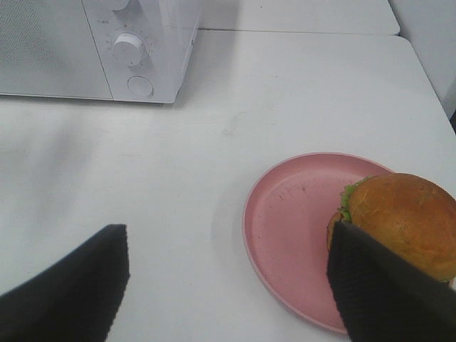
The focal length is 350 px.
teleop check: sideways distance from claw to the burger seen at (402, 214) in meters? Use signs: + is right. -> 0.148
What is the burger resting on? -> A pink plate
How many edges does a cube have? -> Twelve edges
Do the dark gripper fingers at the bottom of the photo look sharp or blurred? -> The dark gripper fingers look blurred.
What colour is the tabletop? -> The tabletop is white.
